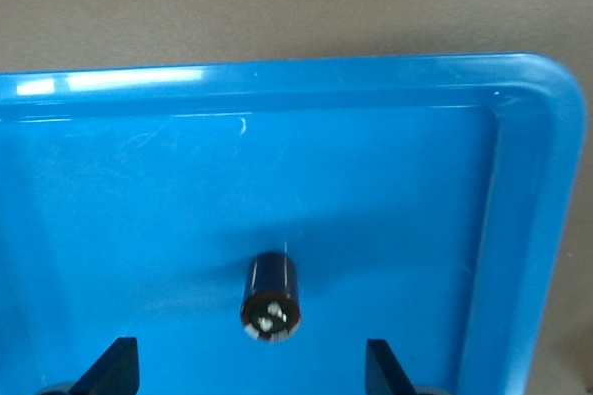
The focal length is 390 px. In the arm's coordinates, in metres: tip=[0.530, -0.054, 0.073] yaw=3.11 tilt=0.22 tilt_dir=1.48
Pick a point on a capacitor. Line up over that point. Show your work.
Capacitor: at (272, 310)
Where the gripper would land: (256, 320)
Gap right in the picture: about 0.009 m
Gap up in the picture: about 0.005 m
Picture right, in the arm's axes = (cos(yaw), sin(yaw)) = (cos(3.11), sin(3.11)) = (-1.000, 0.032)
Picture up, in the arm's axes = (-sin(yaw), cos(yaw)) = (-0.032, -1.000)
Move = gap right * picture right + gap up * picture up = 0.009 * (-1.000, 0.032) + 0.005 * (-0.032, -1.000) = (-0.009, -0.005) m
New position = tip + move = (0.530, -0.054) + (-0.009, -0.005) = (0.521, -0.059) m
Distance to move = sqrt((-0.009)^2 + (-0.005)^2) = 0.010 m
Lined up before the move (within 0.02 m)? 0.010 < 0.02, so yes
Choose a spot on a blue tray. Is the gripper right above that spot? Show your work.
Blue tray: at (104, 169)
Where the gripper would land: (256, 320)
Gap right in the picture: about -0.084 m
Gap up in the picture: about 0.068 m
Picture right, in the arm's axes = (cos(yaw), sin(yaw)) = (cos(3.11), sin(3.11)) = (-1.000, 0.032)
Picture up, in the arm's axes = (-sin(yaw), cos(yaw)) = (-0.032, -1.000)
Move = gap right * picture right + gap up * picture up = -0.084 * (-1.000, 0.032) + 0.068 * (-0.032, -1.000) = (0.082, -0.071) m
New position = tip + move = (0.530, -0.054) + (0.082, -0.071) = (0.612, -0.125) m
Distance to move = sqrt(0.082^2 + (-0.071)^2) = 0.108 m
Lined up (within 0.02 m)? 0.108 >= 0.02, so no
